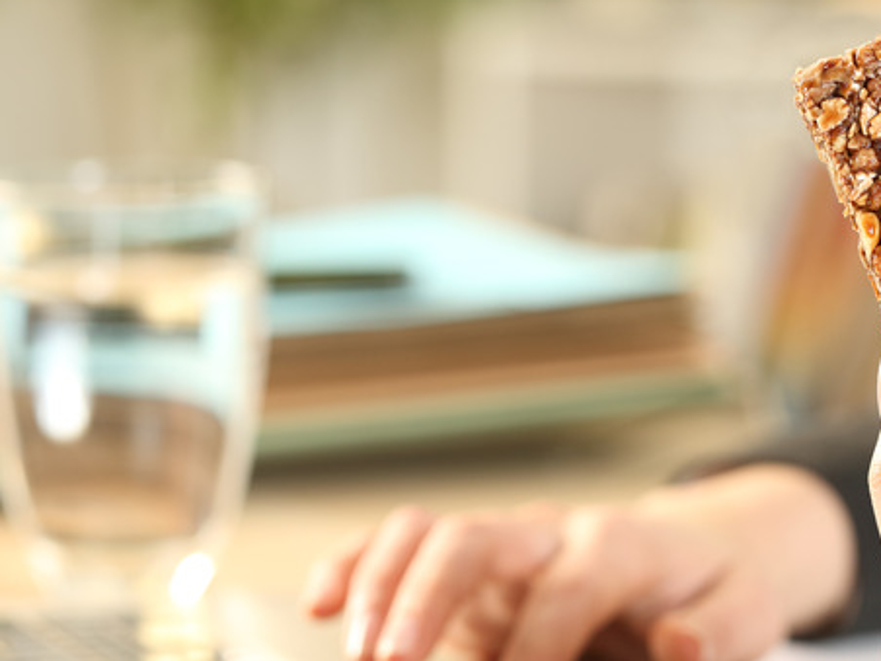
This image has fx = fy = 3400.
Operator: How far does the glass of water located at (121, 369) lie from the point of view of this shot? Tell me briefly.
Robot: 1013 mm.
